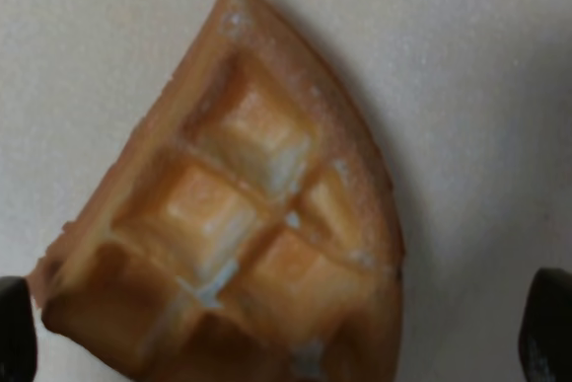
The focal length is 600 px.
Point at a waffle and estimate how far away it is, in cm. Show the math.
Position in the image: (227, 268)
Edge pixels: (127, 142), (400, 327)
Size in the image = √((400 − 127)² + (327 − 142)²) = 330 px
Actual size ≈ 6.7 cm
Depth = focal length × actual size / size in the image = 600 × 6.7 / 330 = 12.2 cm
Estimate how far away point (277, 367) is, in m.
0.121
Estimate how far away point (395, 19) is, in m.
0.141
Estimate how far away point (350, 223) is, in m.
0.113
